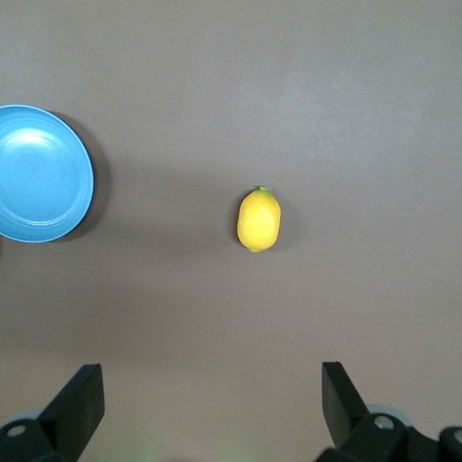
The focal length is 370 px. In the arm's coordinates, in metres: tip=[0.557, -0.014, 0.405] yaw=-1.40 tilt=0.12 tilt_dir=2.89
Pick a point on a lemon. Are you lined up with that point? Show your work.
Lemon: at (260, 209)
Spot straight below the gripper: (240, 216)
Offset right in the picture ≈ 0.028 m
Offset up in the picture ≈ 0.013 m
Picture right, in the arm's axes = (cos(yaw), sin(yaw)) = (cos(-1.40), sin(-1.40)) = (0.170, -0.985)
Picture up, in the arm's axes = (-sin(yaw), cos(yaw)) = (0.985, 0.170)
Move = offset right · picture right + offset up · picture up = 0.028 · (0.170, -0.985) + 0.013 · (0.985, 0.170) = (0.018, -0.025) m
New position = tip + move = (0.557, -0.014) + (0.018, -0.025) = (0.575, -0.039) m
Length of the move = √(0.018² + (-0.025)²) = 0.031 m
Lined up (within 0.02 m)? 0.031 ≥ 0.02, so no
